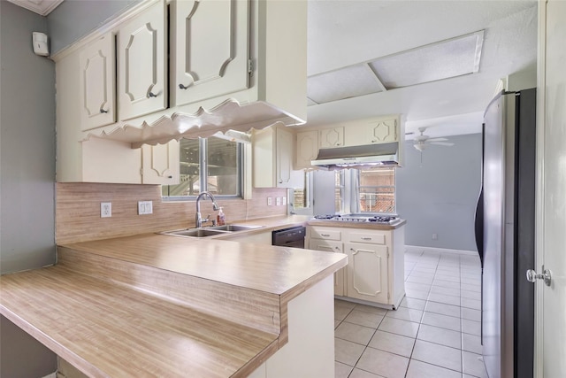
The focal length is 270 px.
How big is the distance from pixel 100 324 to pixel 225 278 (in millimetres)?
449

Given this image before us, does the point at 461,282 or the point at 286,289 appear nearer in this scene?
the point at 286,289

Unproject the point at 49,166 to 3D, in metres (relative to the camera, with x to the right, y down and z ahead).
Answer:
(-1.49, -0.14, 1.74)

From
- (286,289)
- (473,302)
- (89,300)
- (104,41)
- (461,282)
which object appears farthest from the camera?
(461,282)

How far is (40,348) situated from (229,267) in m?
1.51

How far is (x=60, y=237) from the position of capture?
5.73ft

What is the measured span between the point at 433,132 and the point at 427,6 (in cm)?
394

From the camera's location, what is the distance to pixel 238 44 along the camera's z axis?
1.03m

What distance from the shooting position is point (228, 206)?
3.07 m

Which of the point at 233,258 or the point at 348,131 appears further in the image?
the point at 348,131

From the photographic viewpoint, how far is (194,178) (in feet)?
9.25

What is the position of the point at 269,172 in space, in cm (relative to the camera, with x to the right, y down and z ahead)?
(-17, -21, 338)

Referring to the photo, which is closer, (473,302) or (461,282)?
(473,302)

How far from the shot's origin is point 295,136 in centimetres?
404

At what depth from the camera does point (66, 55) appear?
5.57 feet

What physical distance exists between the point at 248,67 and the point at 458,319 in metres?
3.02

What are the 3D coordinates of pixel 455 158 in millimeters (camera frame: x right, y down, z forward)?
(3357, -601, 5266)

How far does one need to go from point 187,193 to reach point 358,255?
1.92 meters

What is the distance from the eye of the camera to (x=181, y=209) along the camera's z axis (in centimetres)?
252

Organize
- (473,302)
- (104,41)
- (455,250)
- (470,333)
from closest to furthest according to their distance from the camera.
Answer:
(104,41), (470,333), (473,302), (455,250)

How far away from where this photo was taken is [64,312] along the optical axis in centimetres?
106

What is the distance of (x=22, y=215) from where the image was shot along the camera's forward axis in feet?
5.32

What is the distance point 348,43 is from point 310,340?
5.60 ft
